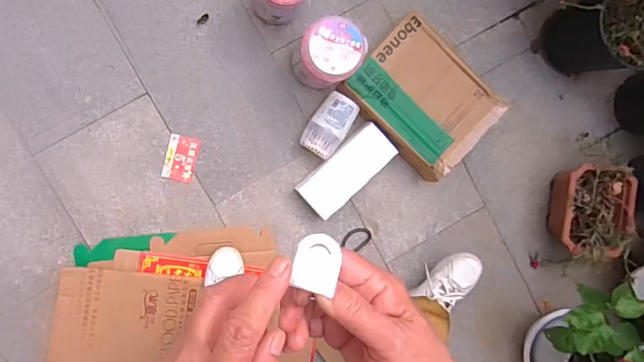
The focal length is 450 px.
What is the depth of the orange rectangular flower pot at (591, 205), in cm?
111.5
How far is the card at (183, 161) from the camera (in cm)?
106.9
